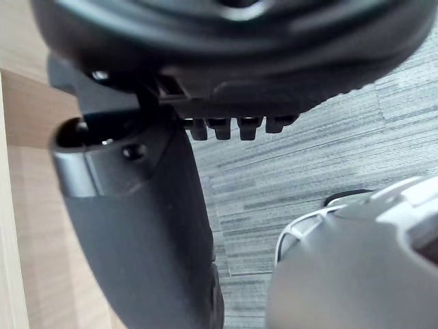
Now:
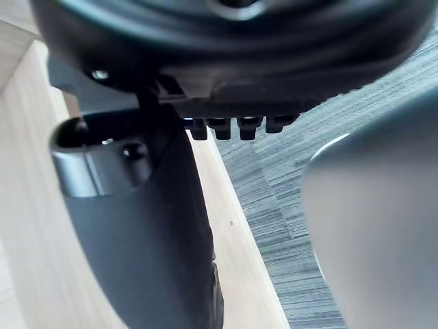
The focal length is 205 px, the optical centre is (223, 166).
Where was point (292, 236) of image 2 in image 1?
[230, 273]
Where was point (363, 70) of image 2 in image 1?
on the gripper
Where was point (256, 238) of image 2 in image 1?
hidden
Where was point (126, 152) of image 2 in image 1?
on the gripper
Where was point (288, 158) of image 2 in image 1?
[239, 199]
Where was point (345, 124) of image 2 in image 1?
[292, 180]
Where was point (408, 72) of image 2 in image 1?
[351, 148]
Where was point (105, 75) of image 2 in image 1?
on the gripper
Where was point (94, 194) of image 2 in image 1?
on the gripper
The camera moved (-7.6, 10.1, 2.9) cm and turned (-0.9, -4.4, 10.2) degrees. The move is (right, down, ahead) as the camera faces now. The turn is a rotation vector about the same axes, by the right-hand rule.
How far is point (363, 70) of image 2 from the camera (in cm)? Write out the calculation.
In image 1: it moves with the camera, so can't triangulate
Depth ≈ 5.1 cm
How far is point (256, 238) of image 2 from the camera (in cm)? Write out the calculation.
In image 1: hidden, so can't triangulate
Depth ≈ 65.7 cm
